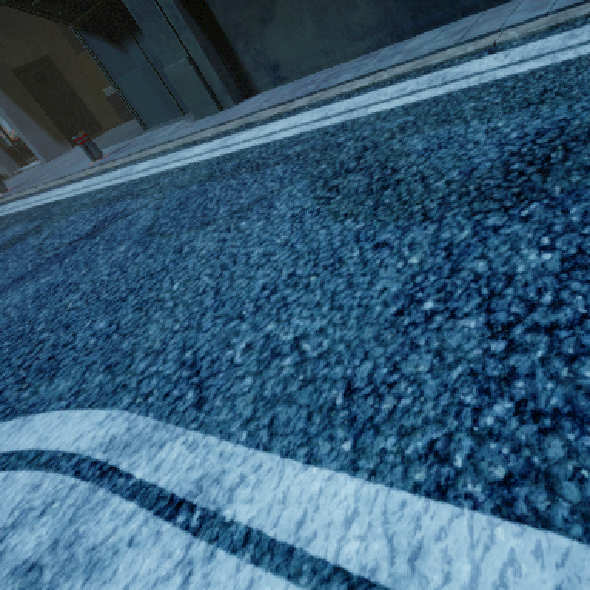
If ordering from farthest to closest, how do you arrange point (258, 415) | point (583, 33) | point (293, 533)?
point (583, 33) > point (258, 415) > point (293, 533)

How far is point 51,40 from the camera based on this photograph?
49.6ft

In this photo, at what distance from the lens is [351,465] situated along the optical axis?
1358 millimetres

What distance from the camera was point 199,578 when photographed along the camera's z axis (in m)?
1.38

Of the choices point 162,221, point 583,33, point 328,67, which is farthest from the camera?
point 328,67

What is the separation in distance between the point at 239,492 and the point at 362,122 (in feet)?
9.70

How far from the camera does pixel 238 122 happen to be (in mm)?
6157

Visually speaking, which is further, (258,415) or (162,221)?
(162,221)

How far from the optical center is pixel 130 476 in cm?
184

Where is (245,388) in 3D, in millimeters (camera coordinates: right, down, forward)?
(-157, 320, 1866)

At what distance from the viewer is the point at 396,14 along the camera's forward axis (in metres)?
5.05

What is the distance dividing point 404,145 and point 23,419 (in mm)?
2414

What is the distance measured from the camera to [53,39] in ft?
49.7

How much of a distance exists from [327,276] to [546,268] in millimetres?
948

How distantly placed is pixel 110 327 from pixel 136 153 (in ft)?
19.5

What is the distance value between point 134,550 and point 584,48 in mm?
3314

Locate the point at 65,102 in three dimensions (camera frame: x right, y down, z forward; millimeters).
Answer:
(-6813, -5930, 15587)

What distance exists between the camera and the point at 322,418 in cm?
155

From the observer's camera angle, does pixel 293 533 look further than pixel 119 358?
No

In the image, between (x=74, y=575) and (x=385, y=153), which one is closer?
(x=74, y=575)

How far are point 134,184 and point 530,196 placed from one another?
5.28 meters

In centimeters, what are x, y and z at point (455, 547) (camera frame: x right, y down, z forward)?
(34, 52, 106)

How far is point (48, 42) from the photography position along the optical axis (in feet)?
49.5
